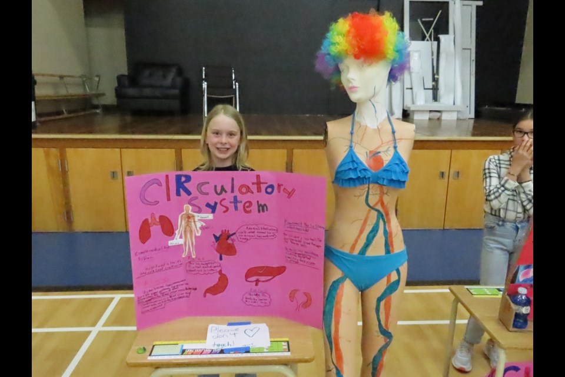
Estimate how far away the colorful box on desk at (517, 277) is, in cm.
140.5
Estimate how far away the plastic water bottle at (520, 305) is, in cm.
137.4
